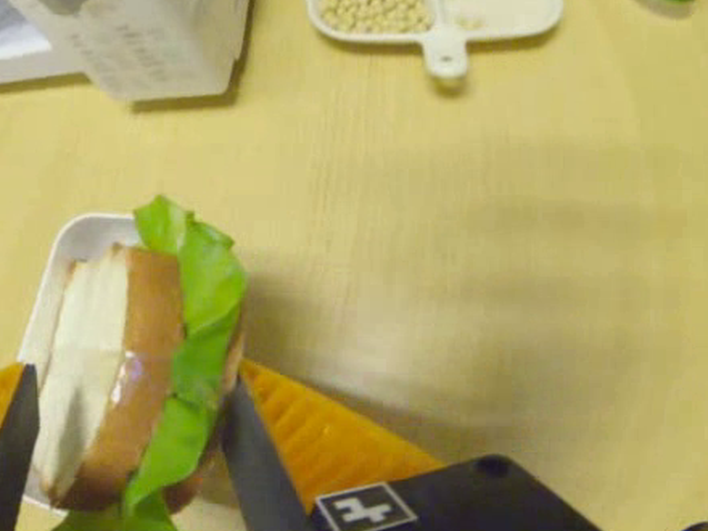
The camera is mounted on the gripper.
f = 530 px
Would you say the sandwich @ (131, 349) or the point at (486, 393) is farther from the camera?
the point at (486, 393)
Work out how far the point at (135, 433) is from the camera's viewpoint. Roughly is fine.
0.11 meters
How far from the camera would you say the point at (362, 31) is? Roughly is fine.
0.26 meters
